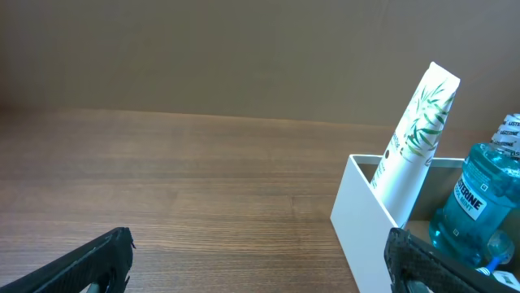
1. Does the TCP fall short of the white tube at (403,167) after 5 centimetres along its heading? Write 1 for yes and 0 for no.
1
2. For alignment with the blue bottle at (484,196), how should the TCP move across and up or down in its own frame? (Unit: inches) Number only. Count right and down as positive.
8.6, 3.2
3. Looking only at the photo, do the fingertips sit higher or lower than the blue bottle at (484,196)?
lower
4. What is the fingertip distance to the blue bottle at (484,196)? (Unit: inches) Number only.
10.6
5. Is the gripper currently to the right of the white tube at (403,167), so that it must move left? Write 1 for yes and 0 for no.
0
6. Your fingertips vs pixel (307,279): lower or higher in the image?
higher
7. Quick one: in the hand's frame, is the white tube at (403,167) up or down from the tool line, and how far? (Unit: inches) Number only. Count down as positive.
1.7
